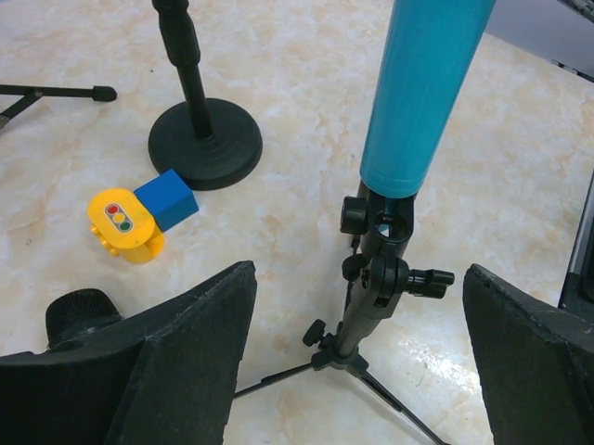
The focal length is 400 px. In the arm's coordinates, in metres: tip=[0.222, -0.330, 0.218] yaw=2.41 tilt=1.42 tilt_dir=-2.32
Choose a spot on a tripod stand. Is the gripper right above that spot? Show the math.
Tripod stand: pixel (384, 222)
Where the gripper would land: (326, 368)
Offset right in the picture ≈ 0.015 m
Offset up in the picture ≈ 0.034 m
Picture right, in the arm's axes = (cos(yaw), sin(yaw)) = (cos(2.41), sin(2.41)) = (-0.744, 0.668)
Picture up, in the arm's axes = (-sin(yaw), cos(yaw)) = (-0.668, -0.744)
Move = offset right · picture right + offset up · picture up = 0.015 · (-0.744, 0.668) + 0.034 · (-0.668, -0.744) = (-0.034, -0.015) m
New position = tip + move = (0.222, -0.330) + (-0.034, -0.015) = (0.188, -0.345) m
Length of the move = √((-0.034)² + (-0.015)²) = 0.037 m
Lined up (within 0.02 m)? 0.037 ≥ 0.02, so no
